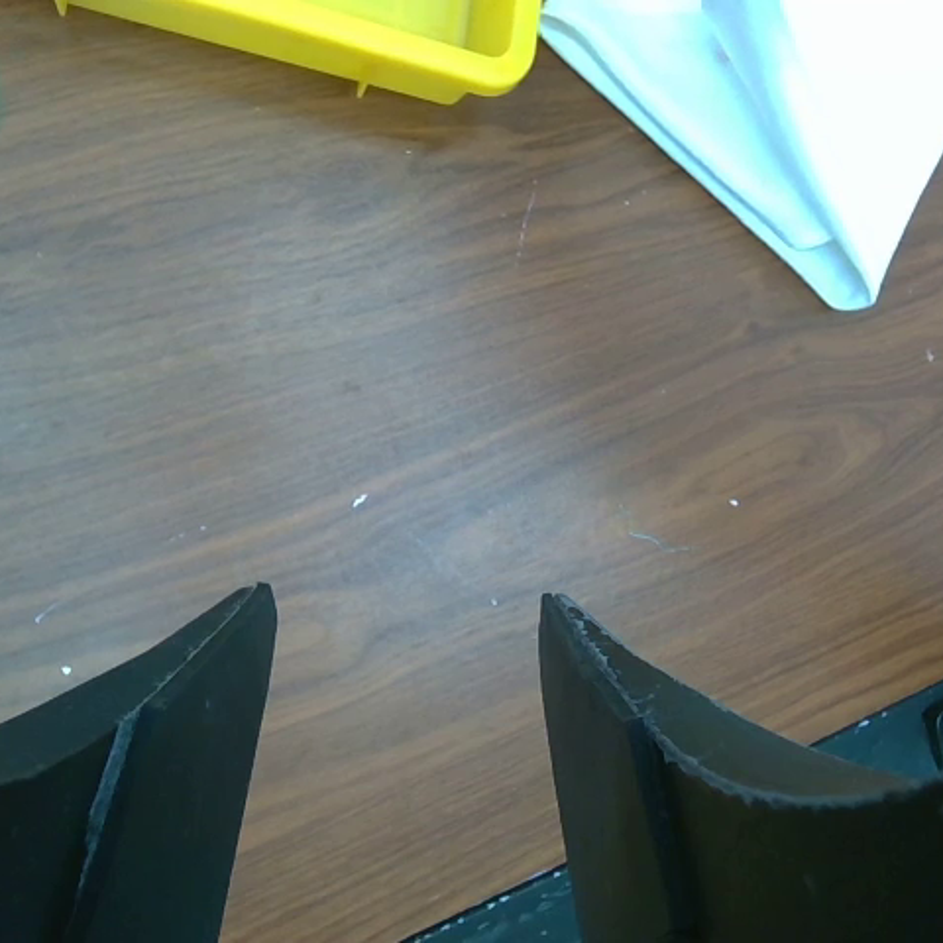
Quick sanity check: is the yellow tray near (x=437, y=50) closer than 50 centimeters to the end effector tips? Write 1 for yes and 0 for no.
1

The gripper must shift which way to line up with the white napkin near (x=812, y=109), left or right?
That's right.

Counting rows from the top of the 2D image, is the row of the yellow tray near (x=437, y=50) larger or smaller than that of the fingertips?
The row number is smaller for the yellow tray near (x=437, y=50).

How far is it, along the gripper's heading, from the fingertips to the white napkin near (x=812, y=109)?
0.353 meters along the approach axis.

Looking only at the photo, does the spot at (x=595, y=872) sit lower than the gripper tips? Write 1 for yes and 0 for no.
1.

